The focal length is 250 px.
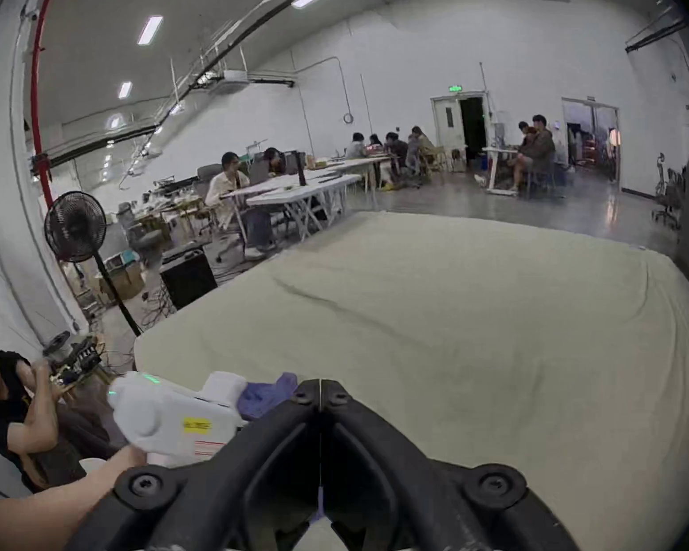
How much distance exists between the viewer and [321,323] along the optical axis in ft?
2.177

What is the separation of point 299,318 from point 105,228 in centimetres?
108.8

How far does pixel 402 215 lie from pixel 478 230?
1.588ft

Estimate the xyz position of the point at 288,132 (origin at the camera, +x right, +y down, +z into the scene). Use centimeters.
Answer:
(-199.9, -534.3, 825.9)

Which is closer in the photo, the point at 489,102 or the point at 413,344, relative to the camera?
the point at 413,344

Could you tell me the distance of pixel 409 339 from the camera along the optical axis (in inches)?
22.14

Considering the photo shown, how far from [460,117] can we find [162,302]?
734.4 cm

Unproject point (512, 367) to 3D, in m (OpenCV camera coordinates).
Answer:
(0.348, 0.185, 0.425)

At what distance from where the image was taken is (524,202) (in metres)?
3.171

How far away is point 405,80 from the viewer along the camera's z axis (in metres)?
5.550

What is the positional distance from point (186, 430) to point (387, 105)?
26.468ft

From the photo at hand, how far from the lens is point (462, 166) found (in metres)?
5.877

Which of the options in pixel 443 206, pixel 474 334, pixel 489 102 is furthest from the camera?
pixel 489 102

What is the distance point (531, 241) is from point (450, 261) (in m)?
0.446

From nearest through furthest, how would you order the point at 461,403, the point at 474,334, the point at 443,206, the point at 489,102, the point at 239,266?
1. the point at 461,403
2. the point at 474,334
3. the point at 239,266
4. the point at 443,206
5. the point at 489,102

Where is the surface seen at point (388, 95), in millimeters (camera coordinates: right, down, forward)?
(1396, -5177, 6043)

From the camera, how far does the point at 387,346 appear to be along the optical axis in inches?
21.73

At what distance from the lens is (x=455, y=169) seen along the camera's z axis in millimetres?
6040

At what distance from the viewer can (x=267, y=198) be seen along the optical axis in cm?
125.0

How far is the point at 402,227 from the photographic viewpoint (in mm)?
1239

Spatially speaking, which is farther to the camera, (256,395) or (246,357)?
(246,357)

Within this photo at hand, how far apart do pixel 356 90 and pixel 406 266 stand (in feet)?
26.155

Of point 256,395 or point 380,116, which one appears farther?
point 380,116
